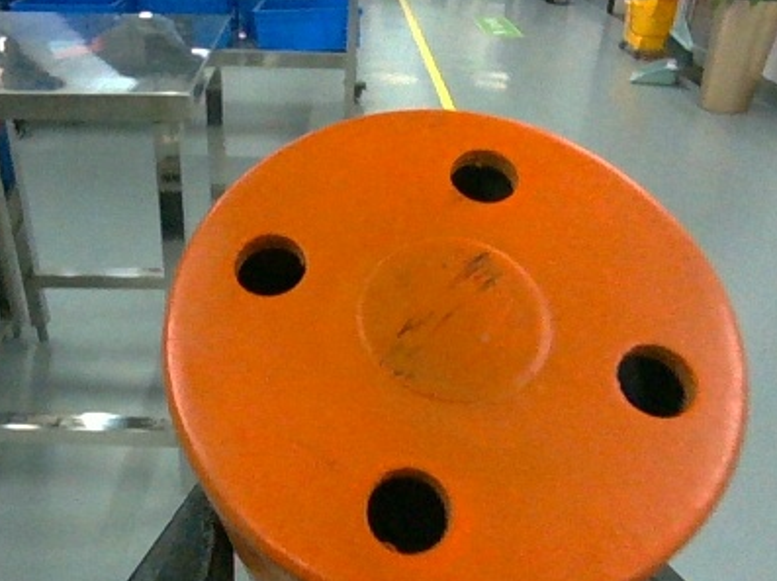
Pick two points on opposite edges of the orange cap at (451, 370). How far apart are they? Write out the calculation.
Real size ≈ 4.7 cm
Edges: (167, 370), (742, 370)
Size in pixels = 742 − 167 = 575 px
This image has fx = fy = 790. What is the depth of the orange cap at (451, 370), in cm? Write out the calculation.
Distance = focal length × real size ÷ size in pixels = 790 × 4.7 ÷ 575 = 6.5 cm
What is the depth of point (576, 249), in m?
0.066
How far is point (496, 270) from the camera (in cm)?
6.5
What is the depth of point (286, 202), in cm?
7.1
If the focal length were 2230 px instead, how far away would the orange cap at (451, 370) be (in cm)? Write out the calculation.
Distance = focal length × real size ÷ size in pixels = 2230 × 4.7 ÷ 575 = 18.2 cm
